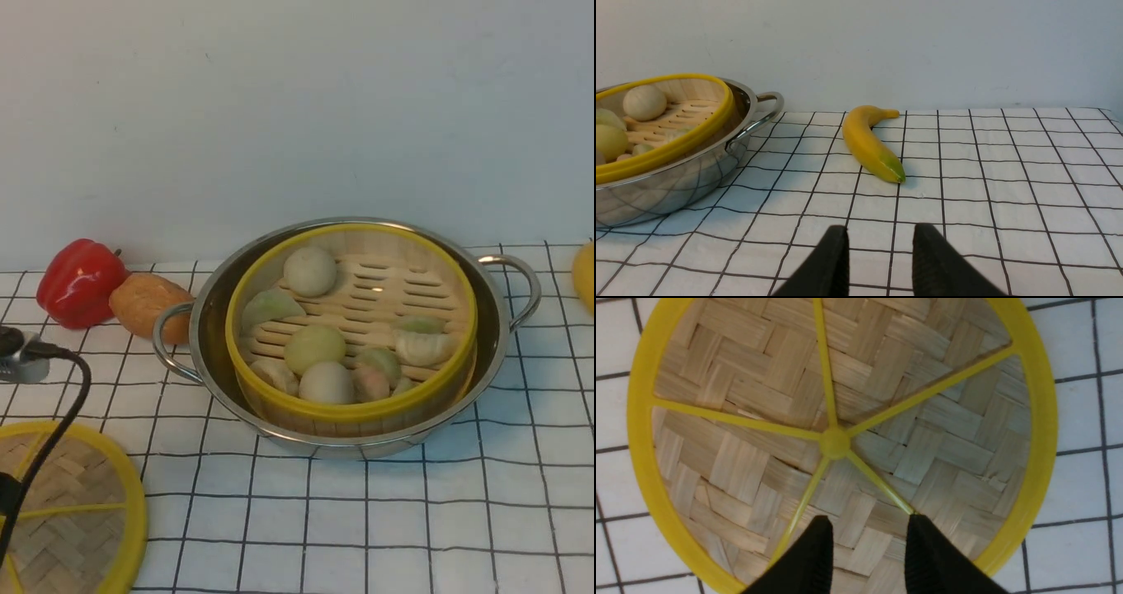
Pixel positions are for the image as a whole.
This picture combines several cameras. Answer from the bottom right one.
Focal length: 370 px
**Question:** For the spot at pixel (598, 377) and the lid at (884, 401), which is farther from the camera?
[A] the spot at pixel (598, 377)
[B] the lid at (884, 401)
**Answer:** A

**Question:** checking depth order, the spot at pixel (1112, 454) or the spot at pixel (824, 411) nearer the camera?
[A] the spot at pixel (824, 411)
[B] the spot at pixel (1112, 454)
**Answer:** A

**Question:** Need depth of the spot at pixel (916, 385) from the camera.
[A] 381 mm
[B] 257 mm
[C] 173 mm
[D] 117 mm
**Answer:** C

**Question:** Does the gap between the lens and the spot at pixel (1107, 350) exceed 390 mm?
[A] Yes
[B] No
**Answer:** B

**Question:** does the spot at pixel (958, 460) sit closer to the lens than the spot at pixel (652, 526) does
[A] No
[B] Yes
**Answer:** B

